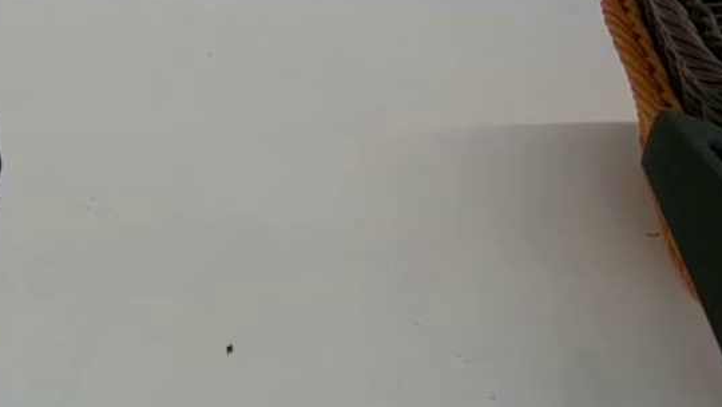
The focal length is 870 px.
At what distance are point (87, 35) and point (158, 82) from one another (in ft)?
0.275

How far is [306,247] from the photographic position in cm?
41.6

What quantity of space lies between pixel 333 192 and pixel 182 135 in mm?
97

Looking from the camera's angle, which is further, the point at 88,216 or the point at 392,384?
the point at 88,216

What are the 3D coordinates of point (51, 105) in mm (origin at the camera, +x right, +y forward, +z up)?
(-185, 498, 59)

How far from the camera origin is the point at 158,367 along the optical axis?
1.172 ft

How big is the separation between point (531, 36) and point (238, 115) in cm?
20.3

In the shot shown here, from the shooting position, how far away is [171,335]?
1.219ft

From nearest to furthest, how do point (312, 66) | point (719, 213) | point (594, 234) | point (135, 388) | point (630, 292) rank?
point (719, 213), point (135, 388), point (630, 292), point (594, 234), point (312, 66)

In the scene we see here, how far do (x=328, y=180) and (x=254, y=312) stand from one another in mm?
98

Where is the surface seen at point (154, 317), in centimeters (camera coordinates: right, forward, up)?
(-9.2, 37.8, -5.1)

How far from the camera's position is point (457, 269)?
1.343ft

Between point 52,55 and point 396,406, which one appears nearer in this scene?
point 396,406

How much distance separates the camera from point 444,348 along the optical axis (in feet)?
1.222

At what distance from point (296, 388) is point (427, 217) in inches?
4.77

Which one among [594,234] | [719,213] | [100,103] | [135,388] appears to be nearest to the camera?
[719,213]

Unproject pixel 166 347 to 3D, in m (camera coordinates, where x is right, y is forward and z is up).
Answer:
(-0.084, 0.366, -0.062)

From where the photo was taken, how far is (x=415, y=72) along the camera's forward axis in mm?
535

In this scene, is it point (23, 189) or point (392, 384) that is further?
point (23, 189)

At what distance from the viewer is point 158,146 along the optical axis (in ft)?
1.545

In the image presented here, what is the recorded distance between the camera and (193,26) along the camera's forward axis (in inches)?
22.45

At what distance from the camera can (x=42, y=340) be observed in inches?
14.38

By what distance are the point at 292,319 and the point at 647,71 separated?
0.180m
